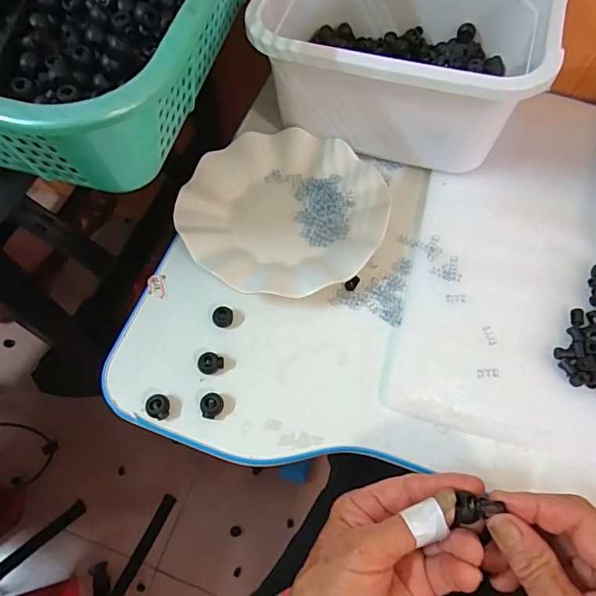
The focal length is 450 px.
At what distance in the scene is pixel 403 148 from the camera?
1.455 feet

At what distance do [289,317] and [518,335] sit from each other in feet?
0.630

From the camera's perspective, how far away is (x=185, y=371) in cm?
36.9

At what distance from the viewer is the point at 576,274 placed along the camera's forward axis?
1.322ft

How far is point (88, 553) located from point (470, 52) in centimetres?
104.5

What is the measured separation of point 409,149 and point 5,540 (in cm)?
101.9

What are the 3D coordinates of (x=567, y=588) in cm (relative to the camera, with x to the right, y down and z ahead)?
(13.5, 14.6, 22.8)

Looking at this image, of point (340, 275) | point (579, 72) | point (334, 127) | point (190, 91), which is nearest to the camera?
point (190, 91)

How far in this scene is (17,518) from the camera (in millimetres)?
906

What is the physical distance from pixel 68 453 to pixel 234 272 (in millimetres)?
778

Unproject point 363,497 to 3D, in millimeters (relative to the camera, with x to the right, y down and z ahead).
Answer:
(43, 130, 296)

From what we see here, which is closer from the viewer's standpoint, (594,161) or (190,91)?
(190,91)

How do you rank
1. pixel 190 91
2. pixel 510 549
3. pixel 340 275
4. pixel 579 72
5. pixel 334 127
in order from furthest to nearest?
1. pixel 579 72
2. pixel 334 127
3. pixel 340 275
4. pixel 190 91
5. pixel 510 549

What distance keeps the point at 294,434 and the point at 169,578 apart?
2.354 ft

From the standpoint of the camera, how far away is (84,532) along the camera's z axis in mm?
901

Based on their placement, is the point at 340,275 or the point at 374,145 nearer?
the point at 340,275

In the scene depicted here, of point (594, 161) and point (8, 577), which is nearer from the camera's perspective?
point (594, 161)

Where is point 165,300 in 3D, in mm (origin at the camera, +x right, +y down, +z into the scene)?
(-116, 2, 397)

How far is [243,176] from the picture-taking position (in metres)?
0.447

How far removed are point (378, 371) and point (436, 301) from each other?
7.9cm

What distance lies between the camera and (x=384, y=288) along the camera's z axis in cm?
40.3

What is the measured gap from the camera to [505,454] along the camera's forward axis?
345 millimetres

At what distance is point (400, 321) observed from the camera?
38.9 cm
